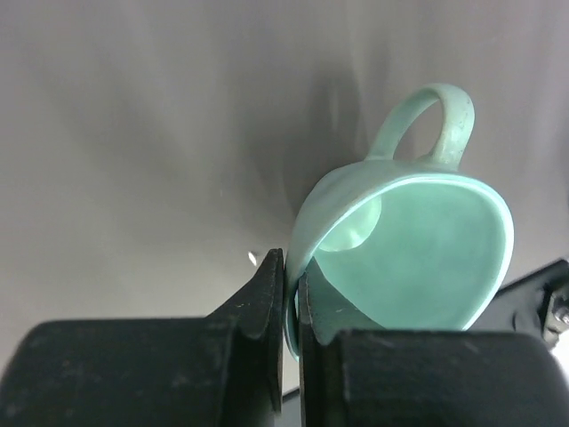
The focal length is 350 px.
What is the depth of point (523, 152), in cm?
20.3
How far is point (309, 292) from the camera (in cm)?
9.7
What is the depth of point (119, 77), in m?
0.12
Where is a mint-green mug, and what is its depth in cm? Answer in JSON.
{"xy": [410, 237], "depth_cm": 15.9}
